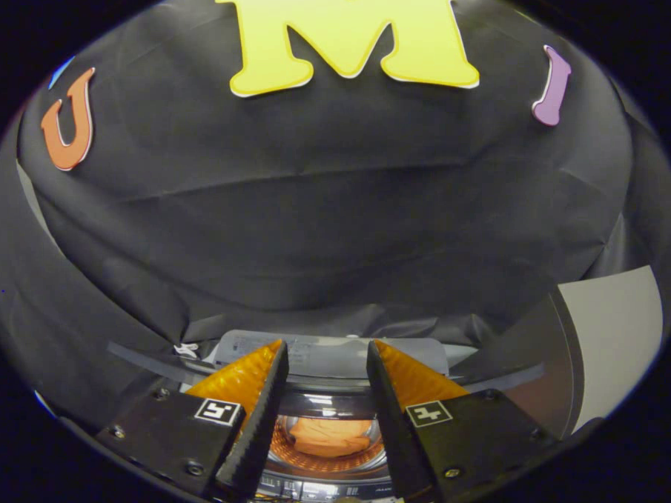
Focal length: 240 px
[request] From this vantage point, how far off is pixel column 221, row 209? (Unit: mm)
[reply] 336 millimetres.
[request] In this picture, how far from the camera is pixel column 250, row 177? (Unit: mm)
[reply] 310 millimetres.
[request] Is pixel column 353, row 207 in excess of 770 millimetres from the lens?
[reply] No.
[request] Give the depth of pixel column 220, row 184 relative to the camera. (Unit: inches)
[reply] 12.3 inches.
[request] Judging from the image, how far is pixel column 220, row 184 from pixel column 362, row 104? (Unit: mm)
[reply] 235 millimetres.
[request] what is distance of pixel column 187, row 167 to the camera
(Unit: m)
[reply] 0.289 metres.
